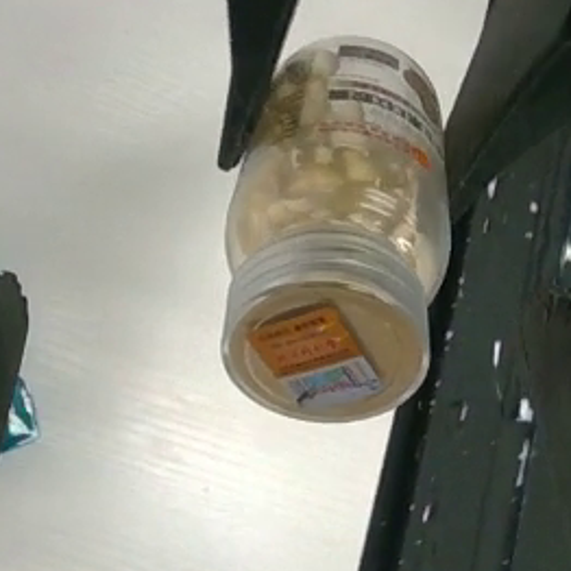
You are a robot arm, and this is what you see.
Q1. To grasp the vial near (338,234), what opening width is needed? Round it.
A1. 2 inches

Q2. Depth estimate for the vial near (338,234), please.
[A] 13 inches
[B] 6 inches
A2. [B]

